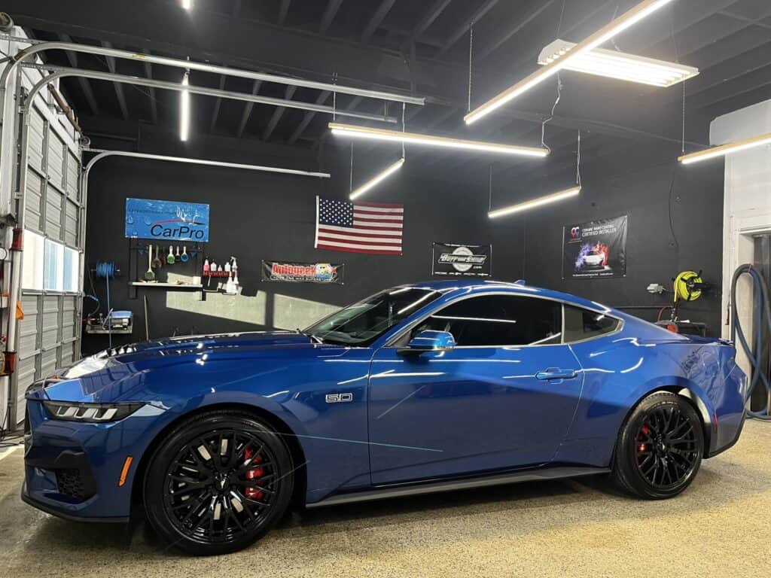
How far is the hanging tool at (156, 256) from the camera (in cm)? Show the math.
Edge pixels: (153, 245), (155, 271)
Physical size across the view ≈ 42.4 cm
Size in the image = √((155 − 153)² + (271 − 245)²) = 26 px
Focal length ≈ 500 px
Distance = focal length × physical size / size in the image = 500 × 42.4 / 26 = 815.4 cm
